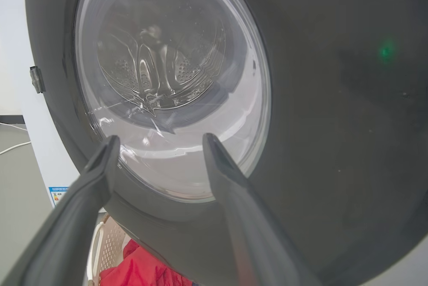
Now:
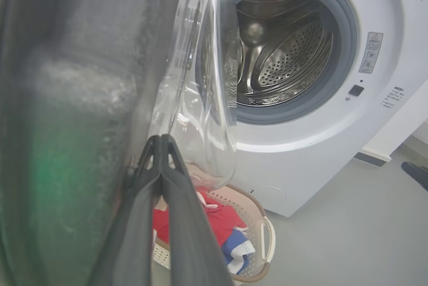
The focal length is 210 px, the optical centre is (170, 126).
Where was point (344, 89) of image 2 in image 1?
[248, 66]
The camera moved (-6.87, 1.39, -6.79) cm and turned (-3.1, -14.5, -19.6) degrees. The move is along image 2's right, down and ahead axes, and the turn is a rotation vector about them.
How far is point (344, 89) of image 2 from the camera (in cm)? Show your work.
In image 1: (248, 66)
Lens distortion: too large to triangulate
Estimated depth: about 45.4 cm
